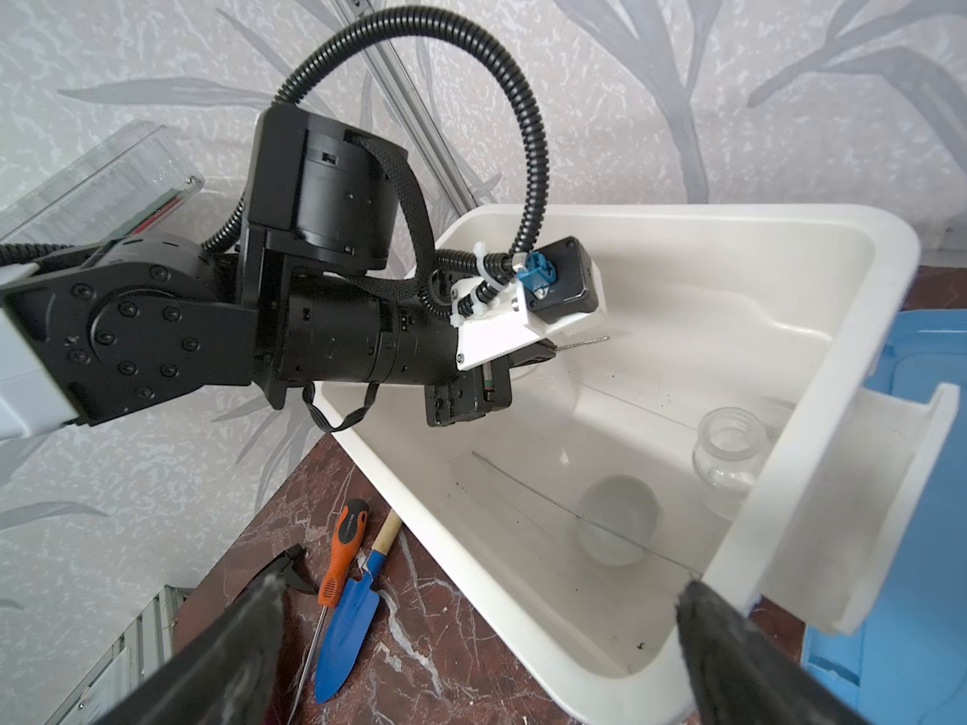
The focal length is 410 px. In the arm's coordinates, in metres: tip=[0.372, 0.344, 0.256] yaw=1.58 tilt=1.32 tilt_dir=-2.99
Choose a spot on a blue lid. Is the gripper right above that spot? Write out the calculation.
Blue lid: pixel (958, 650)
Where the gripper would land: (576, 671)
Gap right in the picture ≈ 0.147 m
Gap up in the picture ≈ 0.022 m
Picture right, in the arm's axes = (cos(yaw), sin(yaw)) = (cos(1.58), sin(1.58)) = (-0.009, 1.000)
Picture up, in the arm's axes = (-sin(yaw), cos(yaw)) = (-1.000, -0.009)
Move = gap right × picture right + gap up × picture up = 0.147 × (-0.009, 1.000) + 0.022 × (-1.000, -0.009) = (-0.023, 0.147) m
Goal = tip + move = (0.372, 0.344) + (-0.023, 0.147) = (0.349, 0.491) m
Distance to move = √((-0.023)² + 0.147²) = 0.149 m
Lined up (within 0.02 m)? 0.149 ≥ 0.02, so no
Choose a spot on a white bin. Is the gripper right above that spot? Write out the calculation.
White bin: pixel (752, 298)
Where the gripper would land: (576, 671)
Gap right in the picture ≈ 0.128 m
Gap up in the picture ≈ 0.166 m
Picture right, in the arm's axes = (cos(yaw), sin(yaw)) = (cos(1.58), sin(1.58)) = (-0.009, 1.000)
Picture up, in the arm's axes = (-sin(yaw), cos(yaw)) = (-1.000, -0.009)
Move = gap right × picture right + gap up × picture up = 0.128 × (-0.009, 1.000) + 0.166 × (-1.000, -0.009) = (-0.167, 0.127) m
Goal = tip + move = (0.372, 0.344) + (-0.167, 0.127) = (0.205, 0.471) m
Distance to move = √((-0.167)² + 0.127²) = 0.210 m
Lined up (within 0.02 m)? 0.210 ≥ 0.02, so no
